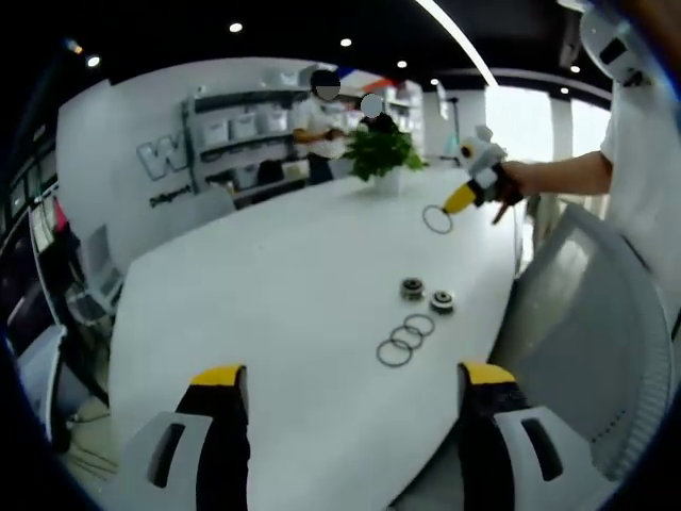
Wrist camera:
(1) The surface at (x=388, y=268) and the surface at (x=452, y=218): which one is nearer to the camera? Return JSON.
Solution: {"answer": "surface at (x=388, y=268)"}
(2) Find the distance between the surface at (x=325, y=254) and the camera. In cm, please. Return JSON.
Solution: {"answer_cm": 52.0}
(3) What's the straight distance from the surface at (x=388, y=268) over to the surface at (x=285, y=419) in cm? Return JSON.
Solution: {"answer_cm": 32.5}
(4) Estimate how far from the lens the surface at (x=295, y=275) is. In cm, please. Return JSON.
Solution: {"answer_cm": 45.2}
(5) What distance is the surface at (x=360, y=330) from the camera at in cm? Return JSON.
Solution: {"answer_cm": 30.6}
